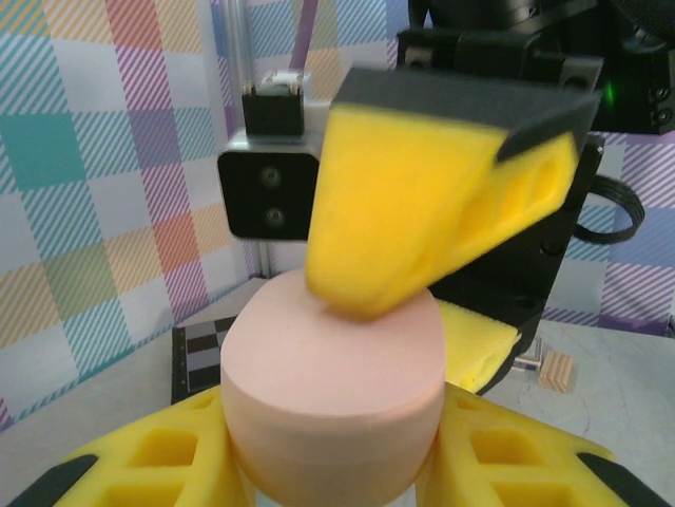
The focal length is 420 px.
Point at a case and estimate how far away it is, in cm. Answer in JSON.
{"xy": [332, 370], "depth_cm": 6.3}
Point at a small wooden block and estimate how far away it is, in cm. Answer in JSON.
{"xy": [556, 372], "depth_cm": 48.7}
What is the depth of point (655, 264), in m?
0.606
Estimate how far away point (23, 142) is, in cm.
49.7
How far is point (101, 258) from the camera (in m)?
0.598
